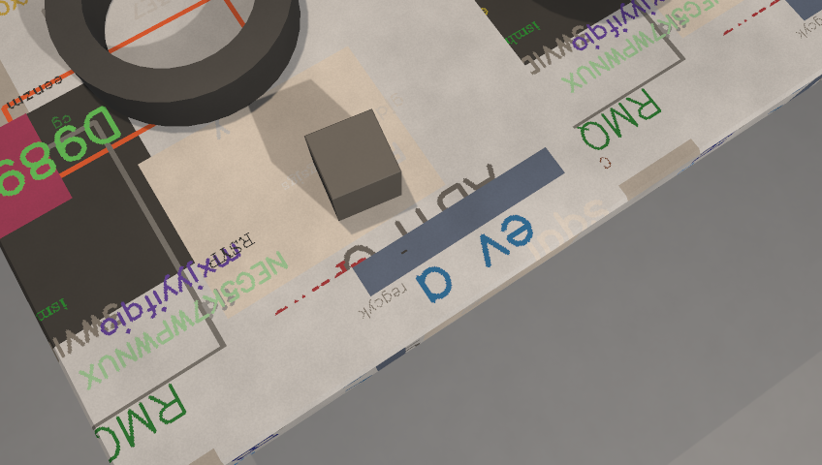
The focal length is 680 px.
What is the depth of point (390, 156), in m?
0.273
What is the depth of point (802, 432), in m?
1.121
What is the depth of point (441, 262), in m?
0.292
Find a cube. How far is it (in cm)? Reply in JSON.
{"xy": [355, 164], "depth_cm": 27.2}
